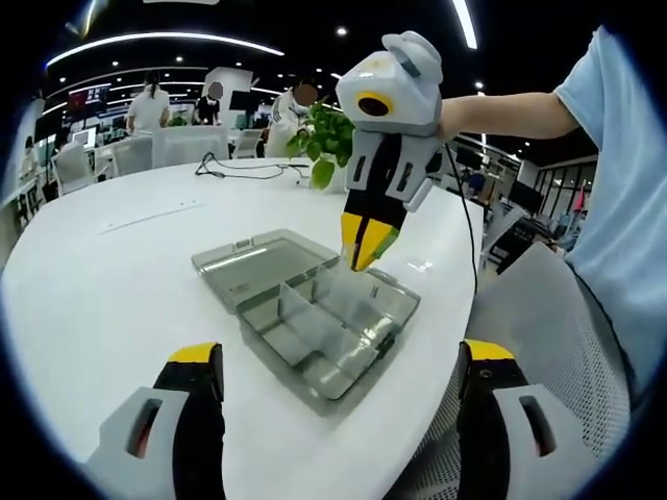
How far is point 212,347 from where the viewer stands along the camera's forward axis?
92 millimetres

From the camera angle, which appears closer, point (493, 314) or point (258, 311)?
point (258, 311)

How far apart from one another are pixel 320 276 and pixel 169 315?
18.7 cm

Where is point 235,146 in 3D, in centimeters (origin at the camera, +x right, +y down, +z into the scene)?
(-138.4, -136.6, 246.9)

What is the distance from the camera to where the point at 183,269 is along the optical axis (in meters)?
0.250

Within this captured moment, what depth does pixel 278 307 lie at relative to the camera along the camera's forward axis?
218 millimetres

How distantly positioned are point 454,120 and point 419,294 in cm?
25.0

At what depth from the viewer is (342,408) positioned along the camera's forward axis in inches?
5.91

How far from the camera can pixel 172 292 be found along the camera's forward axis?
0.209 metres

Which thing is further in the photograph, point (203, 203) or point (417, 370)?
point (203, 203)

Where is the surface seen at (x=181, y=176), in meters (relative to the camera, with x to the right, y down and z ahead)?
(-0.572, -0.263, 0.620)

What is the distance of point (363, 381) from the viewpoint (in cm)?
17.9

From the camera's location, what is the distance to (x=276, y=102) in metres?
1.375

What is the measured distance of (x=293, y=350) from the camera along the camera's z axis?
7.63 inches

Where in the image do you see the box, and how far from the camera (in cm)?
[272, 335], 20.2 cm

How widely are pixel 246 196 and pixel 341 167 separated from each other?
303 mm

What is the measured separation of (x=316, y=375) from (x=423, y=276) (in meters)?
0.266

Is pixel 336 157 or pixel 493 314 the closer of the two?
pixel 493 314
